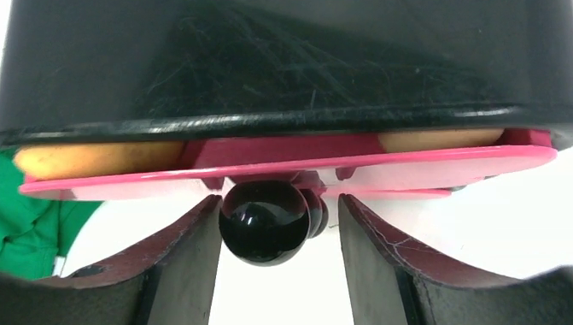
- How far from the camera would you say the surface at <235, 307> is (metres)?
= 0.269
- Which one's further back, the black knob located at <264, 225> or the surface at <477, 50>?
= black knob located at <264, 225>
- The surface at <527, 79> — depth (metres)?
= 0.088
- How far is the surface at <553, 155> from where the picture was taken (metres)?
= 0.096
- From the camera's point of view, is the surface at <400, 156> more than 0.2 meters away? Yes or no?
= No
- Depth of the surface at <400, 288> from the viewer (metres)?
= 0.075
- what depth is the surface at <18, 304> at
Give it in metres.
= 0.040
- Please compute the straight-line distance between the surface at <235, 307> and the black knob located at <264, 225>. Give it in metres.
= 0.178
